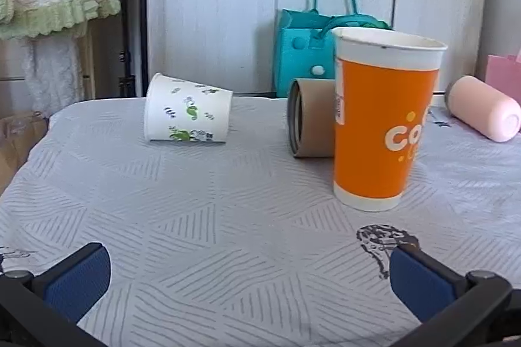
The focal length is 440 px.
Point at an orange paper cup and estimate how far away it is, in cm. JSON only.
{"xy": [384, 72], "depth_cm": 28.8}
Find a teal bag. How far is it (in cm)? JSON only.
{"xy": [303, 33], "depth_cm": 96.8}
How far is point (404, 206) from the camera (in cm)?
34.7
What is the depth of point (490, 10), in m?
1.212
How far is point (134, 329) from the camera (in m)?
0.215
